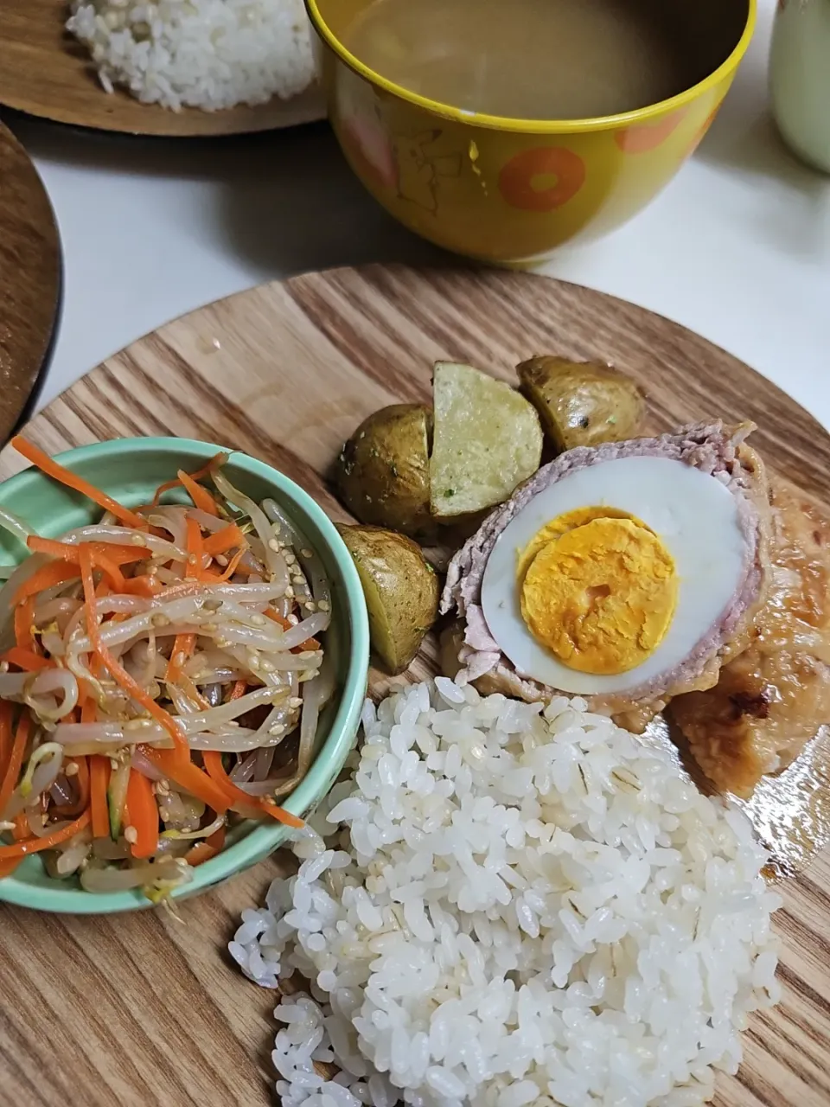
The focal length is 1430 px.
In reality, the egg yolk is 0.030 metres wide.
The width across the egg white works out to 0.041 metres.
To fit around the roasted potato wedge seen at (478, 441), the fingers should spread 0.027 metres.
